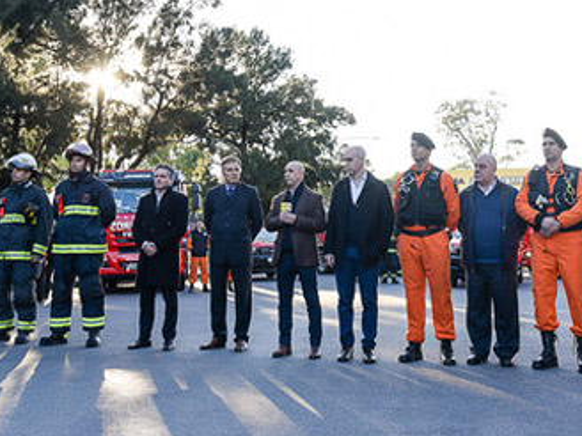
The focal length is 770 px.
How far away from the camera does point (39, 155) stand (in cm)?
3146

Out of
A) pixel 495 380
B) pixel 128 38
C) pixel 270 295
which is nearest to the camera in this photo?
pixel 495 380

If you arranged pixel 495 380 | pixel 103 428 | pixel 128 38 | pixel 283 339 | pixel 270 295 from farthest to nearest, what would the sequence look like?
1. pixel 128 38
2. pixel 270 295
3. pixel 283 339
4. pixel 495 380
5. pixel 103 428

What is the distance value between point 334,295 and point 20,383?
969 centimetres

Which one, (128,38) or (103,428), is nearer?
(103,428)

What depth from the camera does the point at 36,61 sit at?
98.9 ft

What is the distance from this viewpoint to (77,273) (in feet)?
26.2

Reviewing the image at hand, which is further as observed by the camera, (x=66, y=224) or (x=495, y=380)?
(x=66, y=224)

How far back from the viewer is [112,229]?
1585cm

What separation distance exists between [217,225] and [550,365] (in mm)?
3374

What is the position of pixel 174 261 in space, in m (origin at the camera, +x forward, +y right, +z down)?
(7.84, -1.17, 0.44)

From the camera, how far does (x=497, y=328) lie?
6.61 meters

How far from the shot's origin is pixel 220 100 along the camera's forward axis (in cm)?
3559

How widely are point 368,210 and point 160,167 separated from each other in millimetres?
2360

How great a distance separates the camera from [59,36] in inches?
1089

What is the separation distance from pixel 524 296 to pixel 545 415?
1168cm

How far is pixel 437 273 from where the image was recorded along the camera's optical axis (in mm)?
6669

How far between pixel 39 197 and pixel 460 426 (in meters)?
5.28

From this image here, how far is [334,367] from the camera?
6.39m

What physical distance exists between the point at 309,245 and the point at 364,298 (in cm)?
78

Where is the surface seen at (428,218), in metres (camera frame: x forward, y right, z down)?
(6.73, 1.20, 0.01)

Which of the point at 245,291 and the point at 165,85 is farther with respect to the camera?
the point at 165,85

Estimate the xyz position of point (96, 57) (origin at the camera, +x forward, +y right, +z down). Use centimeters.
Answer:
(3002, -747, -619)
